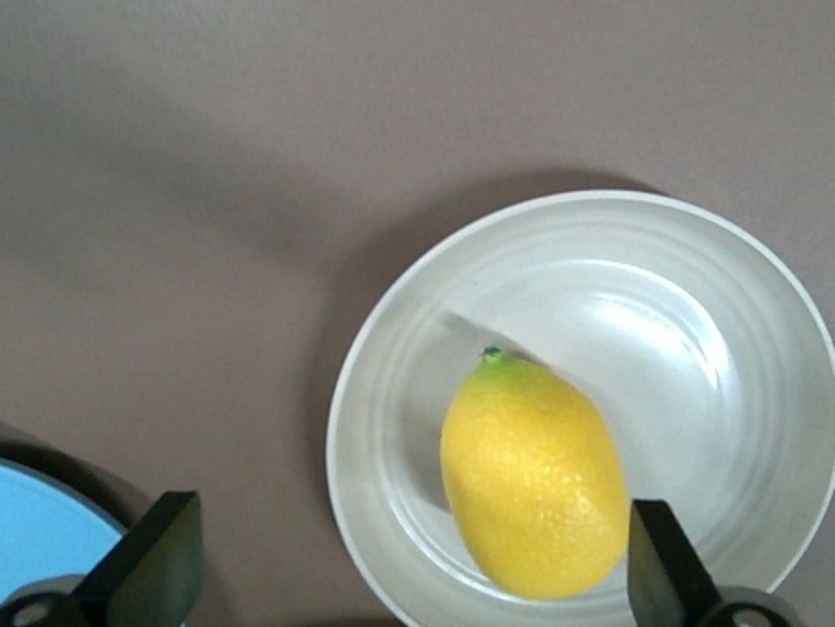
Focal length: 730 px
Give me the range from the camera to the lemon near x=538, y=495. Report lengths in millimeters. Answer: 235 mm
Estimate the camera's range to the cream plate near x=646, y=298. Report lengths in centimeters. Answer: 28.1 cm
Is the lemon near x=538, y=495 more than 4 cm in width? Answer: Yes
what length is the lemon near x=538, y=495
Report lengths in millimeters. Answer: 87 mm
